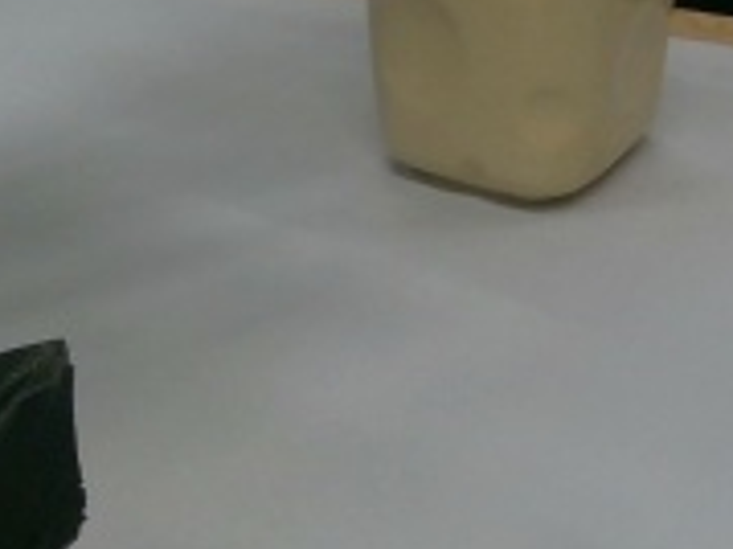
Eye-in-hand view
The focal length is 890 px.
From where the picture was taken, the cream holder located at x=522, y=22 is about 26.4 cm away.
The camera sees the spot at pixel x=145, y=198 at a depth of 33.2 cm.
Seen from the camera, the spot at pixel x=386, y=231 lies at a depth of 29.7 cm.
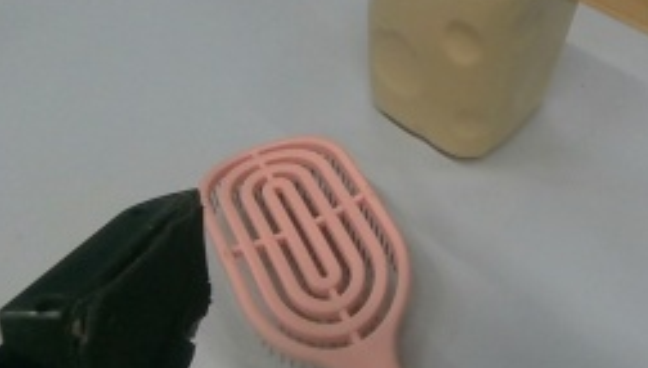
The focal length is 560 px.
From where the picture was taken, the spot at pixel x=309, y=119 is about 32.6 cm away.
The camera sees the pink hairbrush located at x=309, y=250 at a depth of 24.2 cm.
Seen from the camera, the spot at pixel x=209, y=127 lies at a depth of 32.7 cm.
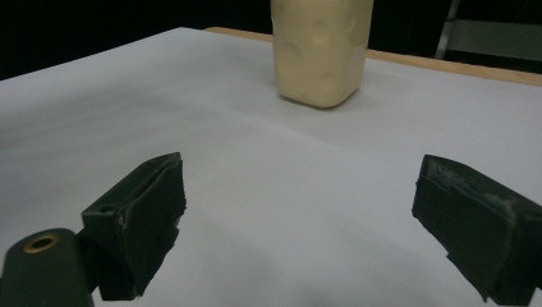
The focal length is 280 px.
From where the picture was taken, the cup located at x=320, y=51 is about 25.9 cm away.
The camera sees the spot at pixel x=451, y=132 at a depth of 25.4 cm.
Seen from the camera, the spot at pixel x=122, y=32 lies at a depth of 65.6 cm.
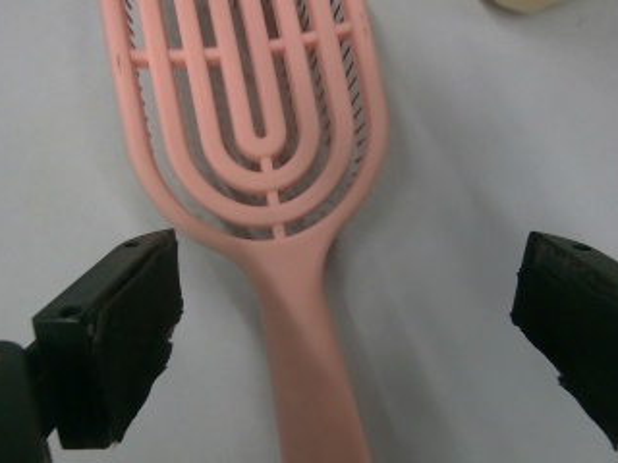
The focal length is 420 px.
From where the picture was taken, the pink hairbrush located at x=257, y=145 is about 11.9 cm away.
The camera sees the spot at pixel x=234, y=45 at a depth of 12.0 cm.
Seen from the camera, the spot at pixel x=435, y=379 lies at a depth of 15.1 cm.
